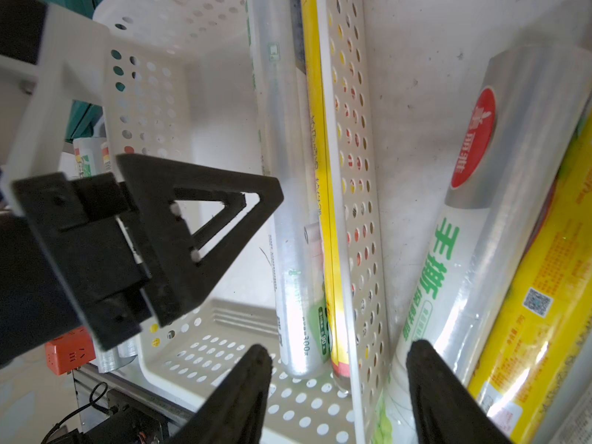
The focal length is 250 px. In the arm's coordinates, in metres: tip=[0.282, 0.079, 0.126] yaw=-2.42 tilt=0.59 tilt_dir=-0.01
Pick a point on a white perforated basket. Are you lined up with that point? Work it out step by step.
White perforated basket: at (179, 94)
Going straight down, the gripper lands at: (399, 274)
Offset right in the picture ≈ -0.249 m
Offset up in the picture ≈ 0.166 m
Picture right, in the arm's axes = (cos(yaw), sin(yaw)) = (cos(-2.42), sin(-2.42)) = (-0.751, -0.661)
Picture up, in the arm's axes = (-sin(yaw), cos(yaw)) = (0.661, -0.751)
Move = offset right × picture right + offset up × picture up = -0.249 × (-0.751, -0.661) + 0.166 × (0.661, -0.751) = (0.297, 0.040) m
Goal = tip + move = (0.282, 0.079) + (0.297, 0.040) = (0.579, 0.119) m
Length of the move = √(0.297² + 0.040²) = 0.300 m
Lined up (within 0.02 m)? 0.300 ≥ 0.02, so no
